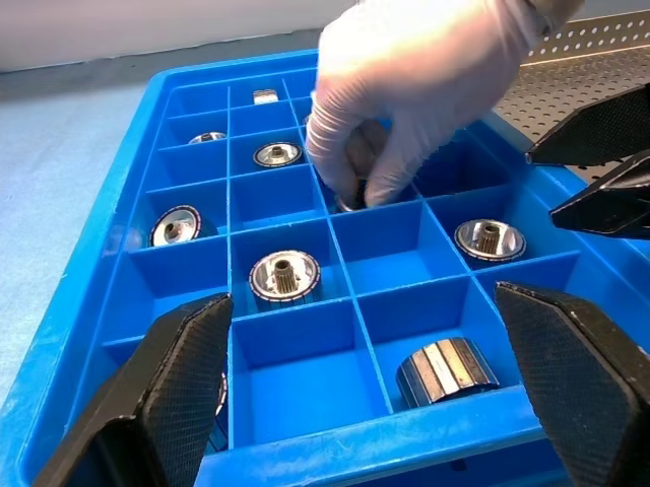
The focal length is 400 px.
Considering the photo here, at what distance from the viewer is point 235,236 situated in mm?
200

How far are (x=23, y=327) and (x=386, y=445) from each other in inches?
8.35

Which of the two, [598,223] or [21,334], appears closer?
[598,223]

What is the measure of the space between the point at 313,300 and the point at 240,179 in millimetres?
98

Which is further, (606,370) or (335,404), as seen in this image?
(335,404)

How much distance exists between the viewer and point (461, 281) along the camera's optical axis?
0.168 metres

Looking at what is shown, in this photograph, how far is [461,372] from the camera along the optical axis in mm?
137

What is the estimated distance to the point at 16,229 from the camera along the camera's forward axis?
0.283 meters

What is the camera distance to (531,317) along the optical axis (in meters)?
0.089

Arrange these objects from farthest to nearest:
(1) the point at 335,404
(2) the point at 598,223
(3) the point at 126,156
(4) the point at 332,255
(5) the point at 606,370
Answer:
(3) the point at 126,156 → (4) the point at 332,255 → (1) the point at 335,404 → (2) the point at 598,223 → (5) the point at 606,370

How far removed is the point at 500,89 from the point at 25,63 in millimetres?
700

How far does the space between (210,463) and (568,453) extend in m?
0.081

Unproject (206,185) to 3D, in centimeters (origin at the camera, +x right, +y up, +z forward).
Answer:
(-7.2, 3.8, 24.0)

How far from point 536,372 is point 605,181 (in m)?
0.066

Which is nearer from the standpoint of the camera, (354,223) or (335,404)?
(335,404)

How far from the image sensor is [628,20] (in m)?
0.449

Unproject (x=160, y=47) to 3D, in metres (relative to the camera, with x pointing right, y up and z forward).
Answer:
(-0.253, 0.308, 0.606)

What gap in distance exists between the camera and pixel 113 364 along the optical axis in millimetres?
156

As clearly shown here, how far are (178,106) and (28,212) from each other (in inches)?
5.71

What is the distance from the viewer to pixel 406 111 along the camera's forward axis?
6.95 inches

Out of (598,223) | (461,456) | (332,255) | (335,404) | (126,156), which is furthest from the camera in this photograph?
(126,156)

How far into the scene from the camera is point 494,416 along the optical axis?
103 millimetres

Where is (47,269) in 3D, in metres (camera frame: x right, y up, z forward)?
(-0.175, -0.014, 0.249)
